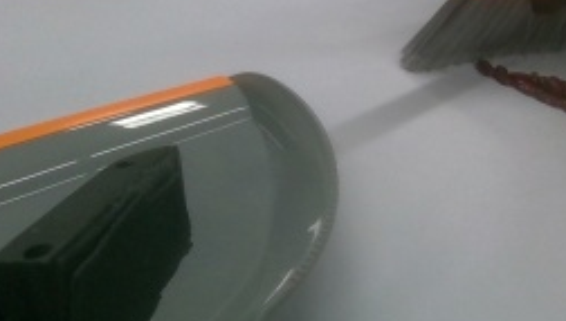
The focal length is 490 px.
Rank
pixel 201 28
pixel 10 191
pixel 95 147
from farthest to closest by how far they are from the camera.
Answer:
pixel 201 28, pixel 95 147, pixel 10 191

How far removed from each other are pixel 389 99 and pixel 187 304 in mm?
151

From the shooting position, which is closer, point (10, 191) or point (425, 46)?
point (10, 191)

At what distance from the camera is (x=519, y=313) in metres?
0.17

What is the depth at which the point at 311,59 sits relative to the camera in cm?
28.5

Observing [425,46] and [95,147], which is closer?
[95,147]

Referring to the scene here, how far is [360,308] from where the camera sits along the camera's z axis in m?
0.17

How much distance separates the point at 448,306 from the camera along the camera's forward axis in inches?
6.60

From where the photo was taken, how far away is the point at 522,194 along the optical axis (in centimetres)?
20.9

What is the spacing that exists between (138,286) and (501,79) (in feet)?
0.86

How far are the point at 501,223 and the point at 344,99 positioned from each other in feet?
0.34

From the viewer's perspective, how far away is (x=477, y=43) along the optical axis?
285mm

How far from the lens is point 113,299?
71 millimetres

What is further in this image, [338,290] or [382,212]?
[382,212]

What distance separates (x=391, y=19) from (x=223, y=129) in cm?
16.9

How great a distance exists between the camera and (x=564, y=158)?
228 mm

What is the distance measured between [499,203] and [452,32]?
11.8 cm

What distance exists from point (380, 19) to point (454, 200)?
0.17m

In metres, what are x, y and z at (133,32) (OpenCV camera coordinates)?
(-0.086, -0.075, 0.296)

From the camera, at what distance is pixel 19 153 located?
8.31 inches

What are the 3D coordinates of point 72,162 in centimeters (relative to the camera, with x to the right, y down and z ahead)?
(-8.3, 0.1, 20.9)

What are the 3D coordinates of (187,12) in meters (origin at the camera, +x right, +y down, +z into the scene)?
(-0.061, -0.096, 0.320)

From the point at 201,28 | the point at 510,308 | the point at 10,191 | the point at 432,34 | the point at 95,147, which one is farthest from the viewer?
the point at 201,28
